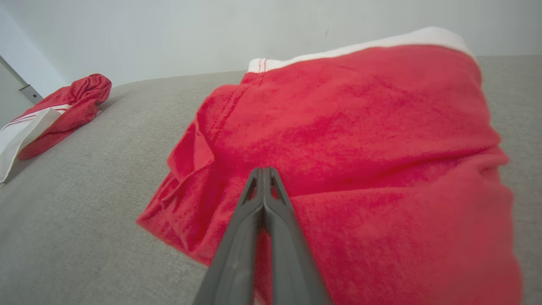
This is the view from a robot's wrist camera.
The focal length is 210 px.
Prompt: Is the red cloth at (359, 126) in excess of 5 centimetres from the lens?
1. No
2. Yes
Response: 2. Yes

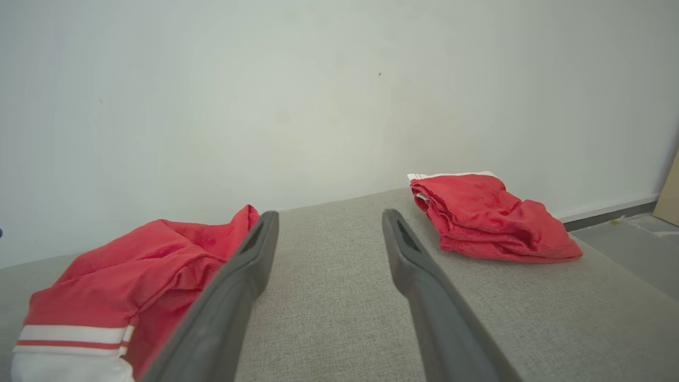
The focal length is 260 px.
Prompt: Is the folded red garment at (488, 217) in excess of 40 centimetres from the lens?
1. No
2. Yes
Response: 1. No

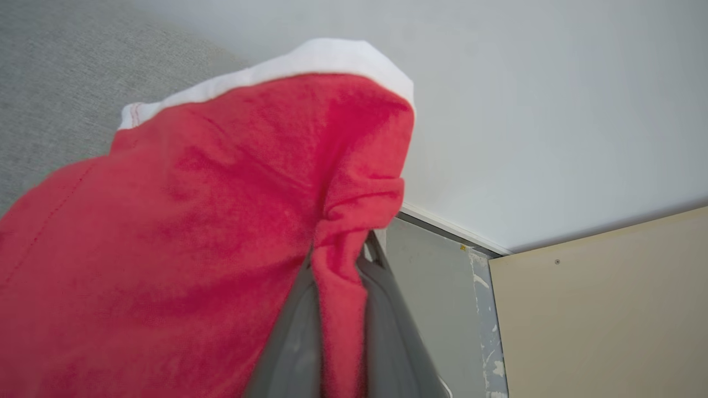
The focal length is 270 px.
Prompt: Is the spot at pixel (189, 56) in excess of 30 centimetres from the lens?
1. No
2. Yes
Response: 1. No

